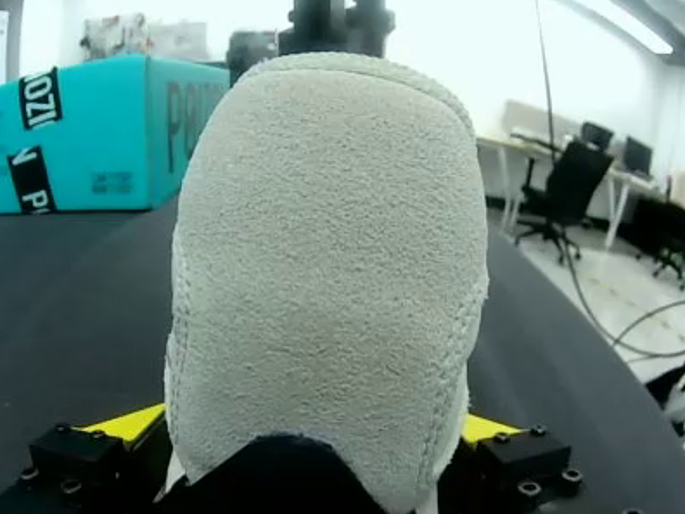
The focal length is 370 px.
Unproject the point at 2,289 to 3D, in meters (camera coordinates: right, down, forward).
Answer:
(-0.236, 0.020, 0.172)

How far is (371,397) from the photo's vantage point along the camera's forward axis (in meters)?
0.062

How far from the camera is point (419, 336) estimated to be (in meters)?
0.063

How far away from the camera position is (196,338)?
6.4 centimetres

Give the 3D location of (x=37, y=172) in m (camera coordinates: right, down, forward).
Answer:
(-0.322, -0.097, 0.282)

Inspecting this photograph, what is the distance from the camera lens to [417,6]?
2.609m

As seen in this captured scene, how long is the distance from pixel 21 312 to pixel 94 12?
3.835 metres

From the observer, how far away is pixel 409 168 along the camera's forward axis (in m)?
0.064

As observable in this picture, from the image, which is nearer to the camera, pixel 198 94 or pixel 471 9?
pixel 198 94

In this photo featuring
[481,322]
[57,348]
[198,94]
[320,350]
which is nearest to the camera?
[320,350]

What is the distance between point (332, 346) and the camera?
6.2cm

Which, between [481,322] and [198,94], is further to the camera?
[198,94]

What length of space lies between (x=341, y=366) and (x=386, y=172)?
0.035 metres

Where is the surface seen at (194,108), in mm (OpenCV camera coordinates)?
(-189, -198, 423)

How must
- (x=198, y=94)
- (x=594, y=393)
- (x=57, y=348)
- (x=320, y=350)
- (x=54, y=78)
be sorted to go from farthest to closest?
(x=198, y=94), (x=54, y=78), (x=594, y=393), (x=57, y=348), (x=320, y=350)

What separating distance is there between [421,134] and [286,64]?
3.0 centimetres

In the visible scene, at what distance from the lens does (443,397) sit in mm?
65

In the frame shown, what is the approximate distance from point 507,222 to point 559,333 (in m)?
2.955

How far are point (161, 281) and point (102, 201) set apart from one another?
174mm

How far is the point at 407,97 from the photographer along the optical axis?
65 mm

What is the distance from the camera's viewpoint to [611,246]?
3.051 metres

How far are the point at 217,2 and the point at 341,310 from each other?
11.197ft

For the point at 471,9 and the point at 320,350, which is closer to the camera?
the point at 320,350
